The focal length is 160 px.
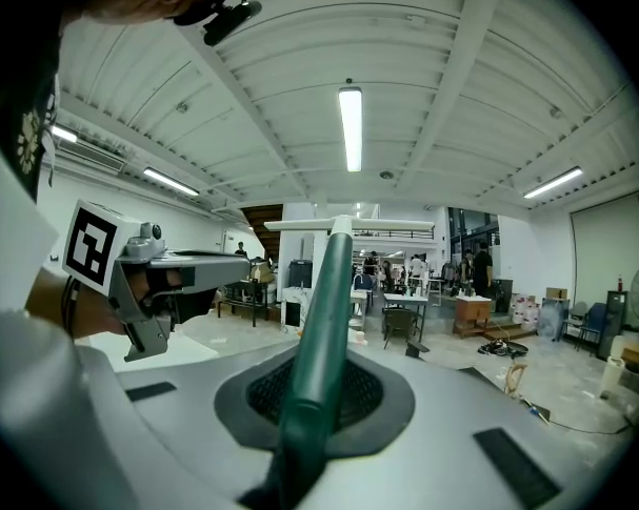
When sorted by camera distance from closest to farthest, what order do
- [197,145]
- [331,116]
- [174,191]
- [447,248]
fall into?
1. [331,116]
2. [197,145]
3. [174,191]
4. [447,248]

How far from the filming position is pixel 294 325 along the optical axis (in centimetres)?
265.7

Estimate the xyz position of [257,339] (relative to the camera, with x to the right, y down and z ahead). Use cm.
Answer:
(-101.4, 137.6, 231.8)

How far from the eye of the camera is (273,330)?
2.705 meters

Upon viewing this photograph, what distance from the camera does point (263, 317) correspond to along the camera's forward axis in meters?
3.317

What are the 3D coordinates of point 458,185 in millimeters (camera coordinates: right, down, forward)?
(2669, -1351, 2372)

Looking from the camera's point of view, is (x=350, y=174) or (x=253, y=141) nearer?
(x=253, y=141)

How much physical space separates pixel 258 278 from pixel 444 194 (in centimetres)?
423.4

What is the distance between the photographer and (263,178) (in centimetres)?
288.8

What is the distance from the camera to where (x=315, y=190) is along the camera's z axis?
127.64 inches

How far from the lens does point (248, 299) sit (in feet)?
10.749

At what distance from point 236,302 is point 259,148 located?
2990 mm

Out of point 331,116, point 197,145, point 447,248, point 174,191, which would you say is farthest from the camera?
point 447,248

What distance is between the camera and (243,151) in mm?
2076

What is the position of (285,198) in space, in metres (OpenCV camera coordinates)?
(-0.737, -1.253, 3.358)

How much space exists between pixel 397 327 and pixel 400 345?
45.1 cm

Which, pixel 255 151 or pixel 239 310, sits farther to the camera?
pixel 239 310

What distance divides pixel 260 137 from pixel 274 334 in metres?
2.979

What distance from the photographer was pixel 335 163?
2392 mm

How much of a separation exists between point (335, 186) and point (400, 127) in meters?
1.781

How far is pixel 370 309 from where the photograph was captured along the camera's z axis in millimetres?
3532

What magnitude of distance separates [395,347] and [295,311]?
5.848ft

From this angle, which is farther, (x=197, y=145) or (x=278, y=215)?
(x=278, y=215)
